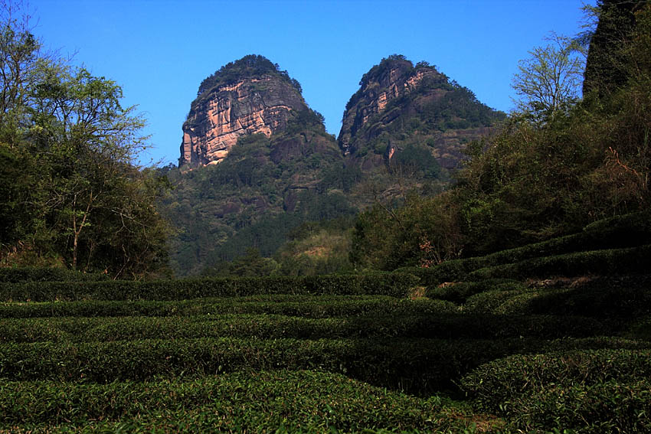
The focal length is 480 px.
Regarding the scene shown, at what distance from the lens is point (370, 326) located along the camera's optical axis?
799 centimetres

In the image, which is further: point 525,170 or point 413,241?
point 413,241

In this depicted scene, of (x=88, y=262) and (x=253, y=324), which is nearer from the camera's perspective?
(x=253, y=324)

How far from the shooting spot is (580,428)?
13.3ft

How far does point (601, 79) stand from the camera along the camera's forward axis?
1048 inches

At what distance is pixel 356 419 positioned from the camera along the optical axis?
424 cm

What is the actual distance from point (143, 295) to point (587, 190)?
14761 millimetres

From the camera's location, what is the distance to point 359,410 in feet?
14.2

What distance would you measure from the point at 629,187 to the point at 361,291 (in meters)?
8.67

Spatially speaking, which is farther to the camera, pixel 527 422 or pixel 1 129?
pixel 1 129

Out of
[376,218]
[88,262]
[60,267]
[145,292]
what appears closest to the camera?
[145,292]

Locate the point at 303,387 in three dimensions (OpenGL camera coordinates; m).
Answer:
(-0.23, -1.79, -5.05)

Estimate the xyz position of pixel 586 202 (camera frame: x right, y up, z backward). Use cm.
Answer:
(877, 49, -1622)

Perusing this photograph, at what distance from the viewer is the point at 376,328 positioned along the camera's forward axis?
7965 millimetres

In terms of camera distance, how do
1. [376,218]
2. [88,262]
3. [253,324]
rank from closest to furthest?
[253,324] < [88,262] < [376,218]

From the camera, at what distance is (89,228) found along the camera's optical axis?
78.1ft

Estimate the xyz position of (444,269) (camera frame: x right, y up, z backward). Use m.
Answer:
(4.37, -1.91, -17.69)

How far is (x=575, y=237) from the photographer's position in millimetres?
13656

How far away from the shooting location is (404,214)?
30000 mm

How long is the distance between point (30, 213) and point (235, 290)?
1159 cm

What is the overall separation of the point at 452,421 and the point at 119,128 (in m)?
23.0

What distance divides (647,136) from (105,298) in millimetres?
17205

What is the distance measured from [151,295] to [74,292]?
2.25m
